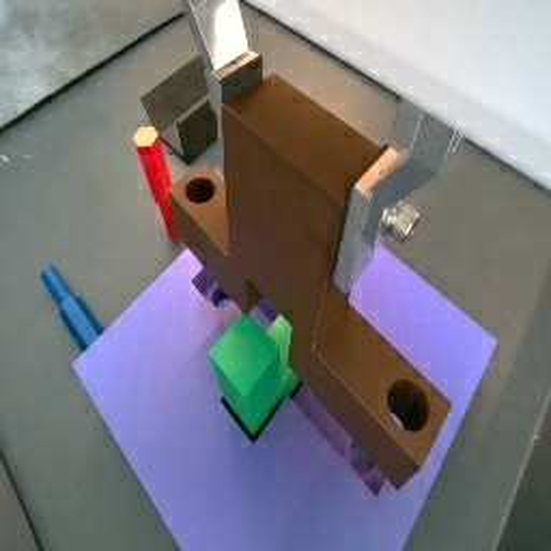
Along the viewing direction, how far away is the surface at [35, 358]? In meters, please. 0.314 m
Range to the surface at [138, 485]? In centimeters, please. 26.5 cm
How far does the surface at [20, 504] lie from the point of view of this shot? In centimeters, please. 25.4 cm
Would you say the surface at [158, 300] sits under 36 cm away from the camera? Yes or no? yes
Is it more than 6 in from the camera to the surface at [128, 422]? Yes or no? yes
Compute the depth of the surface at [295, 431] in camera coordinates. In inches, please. 9.0 in
